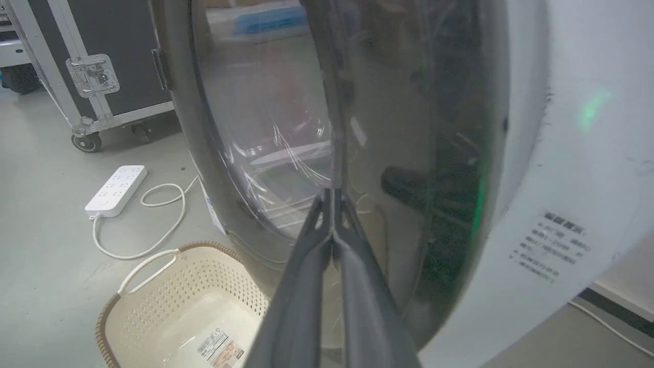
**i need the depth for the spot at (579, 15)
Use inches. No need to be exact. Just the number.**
4

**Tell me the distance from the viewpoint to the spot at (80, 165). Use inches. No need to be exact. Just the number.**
38

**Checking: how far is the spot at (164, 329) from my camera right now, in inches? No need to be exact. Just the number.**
20

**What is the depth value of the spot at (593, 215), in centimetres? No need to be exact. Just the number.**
13

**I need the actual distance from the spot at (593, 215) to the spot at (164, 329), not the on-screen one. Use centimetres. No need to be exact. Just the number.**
68

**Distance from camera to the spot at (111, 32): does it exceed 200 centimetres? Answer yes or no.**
No.

